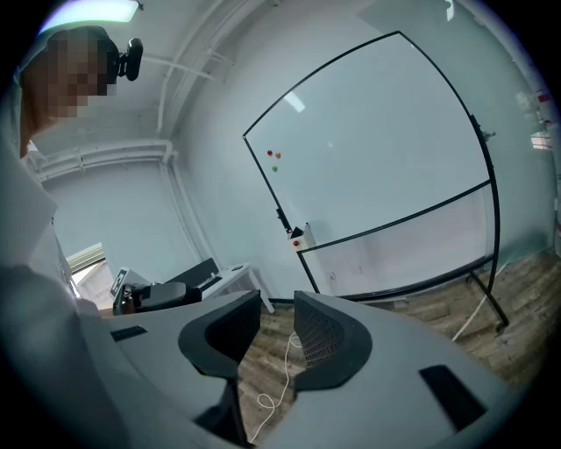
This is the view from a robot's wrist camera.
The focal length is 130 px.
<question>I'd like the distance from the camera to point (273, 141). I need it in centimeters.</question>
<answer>About 70.3 centimeters.</answer>
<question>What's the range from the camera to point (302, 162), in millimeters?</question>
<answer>About 659 millimeters.</answer>
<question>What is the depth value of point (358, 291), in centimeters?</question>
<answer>About 107.9 centimeters.</answer>
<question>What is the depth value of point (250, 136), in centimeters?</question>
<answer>About 76.7 centimeters.</answer>
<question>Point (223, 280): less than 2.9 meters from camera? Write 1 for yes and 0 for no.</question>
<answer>1</answer>
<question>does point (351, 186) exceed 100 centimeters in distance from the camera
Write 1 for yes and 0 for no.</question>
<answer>0</answer>
